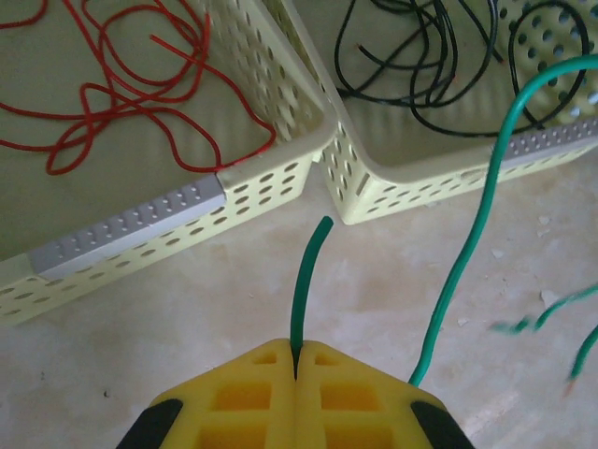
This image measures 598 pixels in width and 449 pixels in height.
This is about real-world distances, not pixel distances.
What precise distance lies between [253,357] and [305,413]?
0.023m

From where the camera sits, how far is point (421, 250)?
0.242 metres

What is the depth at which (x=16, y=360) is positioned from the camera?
0.201 meters

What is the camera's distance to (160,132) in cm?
25.8

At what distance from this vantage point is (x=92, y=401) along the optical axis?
0.643 feet

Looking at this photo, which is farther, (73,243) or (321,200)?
(321,200)

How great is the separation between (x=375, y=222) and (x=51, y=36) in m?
0.286

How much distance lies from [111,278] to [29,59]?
19.1cm

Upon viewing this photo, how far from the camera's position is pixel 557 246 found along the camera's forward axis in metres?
0.249

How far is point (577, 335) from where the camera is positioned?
22.8cm

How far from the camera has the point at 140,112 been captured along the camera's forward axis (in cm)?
26.1

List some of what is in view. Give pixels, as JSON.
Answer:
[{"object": "green cable", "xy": [302, 281]}]

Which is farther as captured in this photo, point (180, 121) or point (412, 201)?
point (180, 121)

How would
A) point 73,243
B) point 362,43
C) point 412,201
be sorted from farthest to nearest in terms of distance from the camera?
point 362,43
point 412,201
point 73,243

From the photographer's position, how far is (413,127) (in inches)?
10.81

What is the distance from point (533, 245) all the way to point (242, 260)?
0.196m

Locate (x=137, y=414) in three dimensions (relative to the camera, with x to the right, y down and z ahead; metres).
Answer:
(-0.083, 0.100, 0.195)

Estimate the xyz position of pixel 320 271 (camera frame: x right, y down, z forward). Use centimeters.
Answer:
(1.8, 2.8, 23.2)
